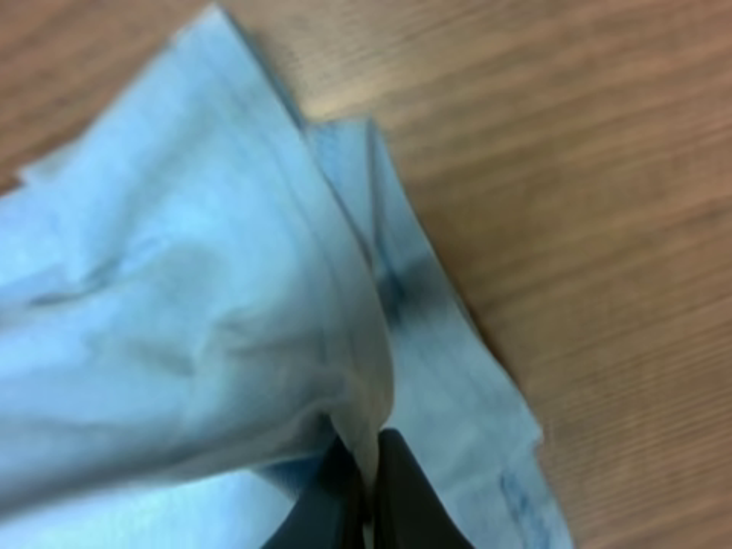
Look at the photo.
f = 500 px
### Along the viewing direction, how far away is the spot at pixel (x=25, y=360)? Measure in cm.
About 14.9 cm.

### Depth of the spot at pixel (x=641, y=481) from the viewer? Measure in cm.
About 16.3 cm.

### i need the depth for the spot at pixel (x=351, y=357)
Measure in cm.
About 14.9 cm.

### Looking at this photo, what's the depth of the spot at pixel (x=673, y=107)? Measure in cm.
About 14.1 cm.

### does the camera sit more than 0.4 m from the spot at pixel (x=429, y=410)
No.

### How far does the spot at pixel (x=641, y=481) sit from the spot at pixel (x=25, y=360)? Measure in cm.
About 19.9 cm.

